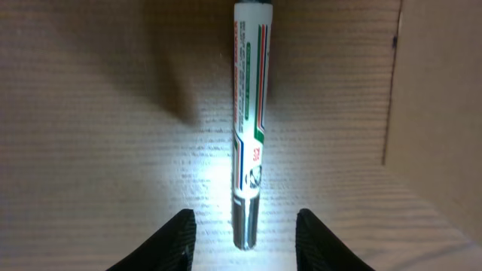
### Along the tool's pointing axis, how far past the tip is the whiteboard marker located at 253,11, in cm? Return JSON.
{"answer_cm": 3.5}

